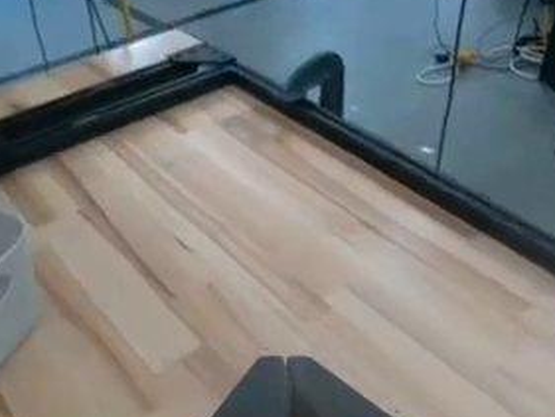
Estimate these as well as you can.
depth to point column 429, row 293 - 49.5 cm.
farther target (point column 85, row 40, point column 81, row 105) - Point column 85, row 40.
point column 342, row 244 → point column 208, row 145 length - 20.2 cm.
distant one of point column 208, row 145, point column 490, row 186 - Point column 490, row 186.
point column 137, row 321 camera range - 47.1 cm.
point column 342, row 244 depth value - 54.0 cm.
